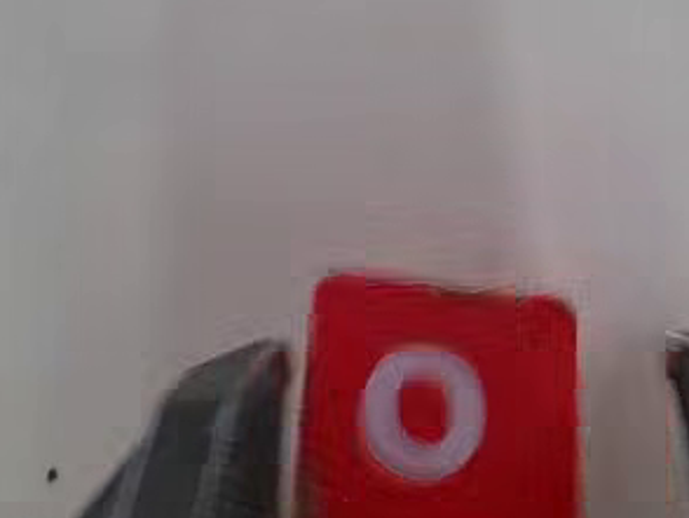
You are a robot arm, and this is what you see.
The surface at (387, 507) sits 10 cm from the camera.
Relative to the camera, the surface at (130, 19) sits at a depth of 14 cm.
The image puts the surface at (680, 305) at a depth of 11 cm.
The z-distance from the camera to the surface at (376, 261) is 12 cm.
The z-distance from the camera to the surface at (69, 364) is 13 cm.
